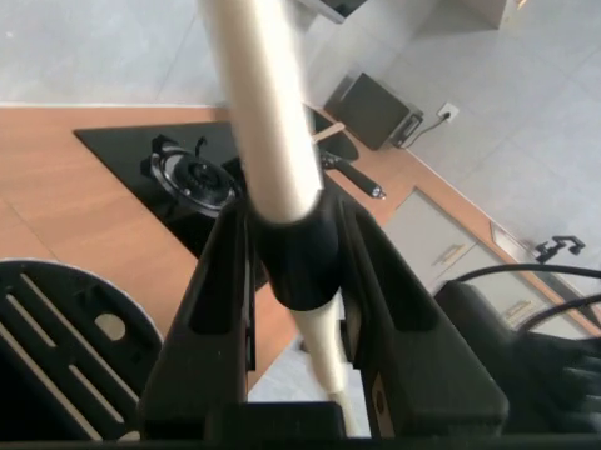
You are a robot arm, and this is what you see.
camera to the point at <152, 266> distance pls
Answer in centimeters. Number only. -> 53.8
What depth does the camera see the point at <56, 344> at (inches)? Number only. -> 7.3
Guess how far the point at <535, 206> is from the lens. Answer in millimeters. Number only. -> 1985
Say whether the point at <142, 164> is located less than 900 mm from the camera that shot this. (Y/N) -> Y
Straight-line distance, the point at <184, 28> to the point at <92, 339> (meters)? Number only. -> 0.784
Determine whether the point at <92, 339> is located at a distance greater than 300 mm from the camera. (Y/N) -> N
